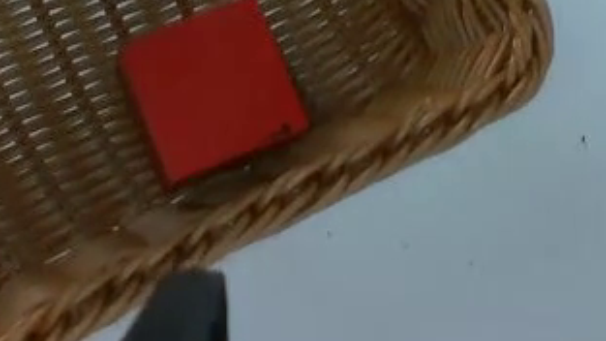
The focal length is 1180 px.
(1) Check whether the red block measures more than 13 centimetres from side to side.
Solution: Nope
